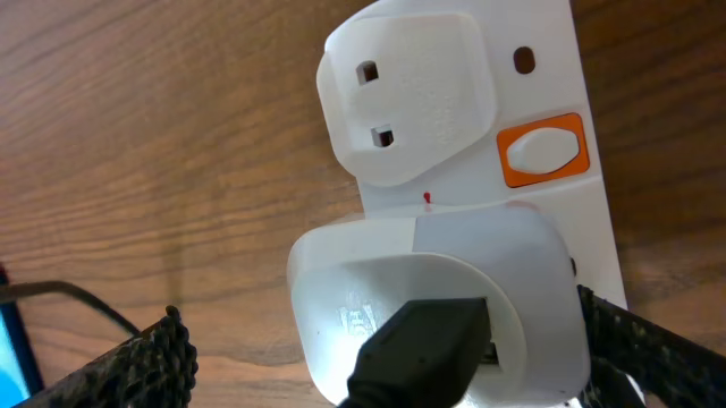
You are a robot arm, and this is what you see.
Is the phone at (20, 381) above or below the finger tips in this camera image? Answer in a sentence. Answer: The phone at (20, 381) appears below the finger tips in the camera image.
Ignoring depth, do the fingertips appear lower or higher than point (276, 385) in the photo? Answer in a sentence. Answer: In the photo, the fingertips appear higher than point (276, 385).
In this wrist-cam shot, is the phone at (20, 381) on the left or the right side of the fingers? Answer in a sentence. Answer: Relative to the end effector, the phone at (20, 381) falls on the left.
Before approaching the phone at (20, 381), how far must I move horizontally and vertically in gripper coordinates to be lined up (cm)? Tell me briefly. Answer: It's 25 cm left and 16 cm down.
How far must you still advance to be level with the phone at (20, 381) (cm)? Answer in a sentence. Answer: Depth-wise, along the approach, the phone at (20, 381) lies in front of the fingers by 12 cm.
